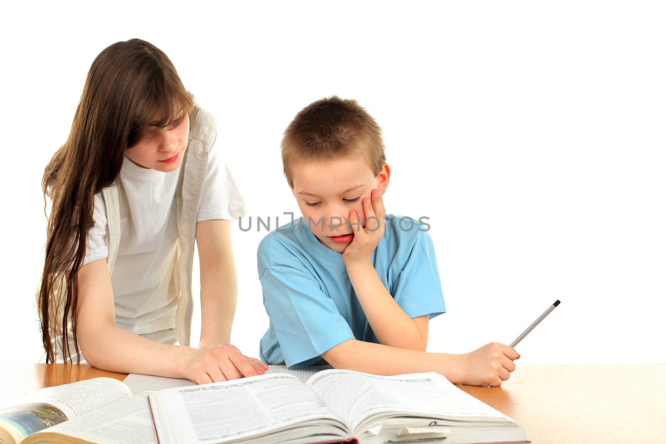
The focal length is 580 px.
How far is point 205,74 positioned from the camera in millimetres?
2445

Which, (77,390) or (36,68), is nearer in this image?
(77,390)

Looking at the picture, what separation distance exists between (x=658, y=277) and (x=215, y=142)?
6.75 feet

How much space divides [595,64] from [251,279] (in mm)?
1738

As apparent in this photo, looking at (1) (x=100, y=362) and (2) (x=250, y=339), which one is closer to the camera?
(1) (x=100, y=362)

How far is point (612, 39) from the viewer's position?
2.48m

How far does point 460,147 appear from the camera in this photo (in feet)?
8.32

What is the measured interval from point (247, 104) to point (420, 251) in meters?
1.51

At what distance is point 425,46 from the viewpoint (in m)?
2.51

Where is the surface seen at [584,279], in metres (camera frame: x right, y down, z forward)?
(1.09, 0.25, 2.52)

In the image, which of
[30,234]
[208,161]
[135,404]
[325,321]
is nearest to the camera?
[135,404]

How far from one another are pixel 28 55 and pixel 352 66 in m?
1.33

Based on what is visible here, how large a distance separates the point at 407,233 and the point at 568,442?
22.3 inches

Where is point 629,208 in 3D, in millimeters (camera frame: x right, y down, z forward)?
(1294, -58, 2537)

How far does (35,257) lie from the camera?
92.5 inches

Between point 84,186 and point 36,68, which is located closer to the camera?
point 84,186

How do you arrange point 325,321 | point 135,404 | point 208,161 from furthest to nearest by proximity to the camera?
point 208,161 > point 325,321 > point 135,404

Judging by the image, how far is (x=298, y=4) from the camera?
8.03 feet

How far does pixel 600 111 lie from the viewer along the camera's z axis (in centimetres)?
251

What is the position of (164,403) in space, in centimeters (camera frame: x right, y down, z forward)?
(-22, 23, 75)

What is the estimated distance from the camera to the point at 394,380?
85cm

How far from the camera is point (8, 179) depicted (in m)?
2.38

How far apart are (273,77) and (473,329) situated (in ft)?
4.54
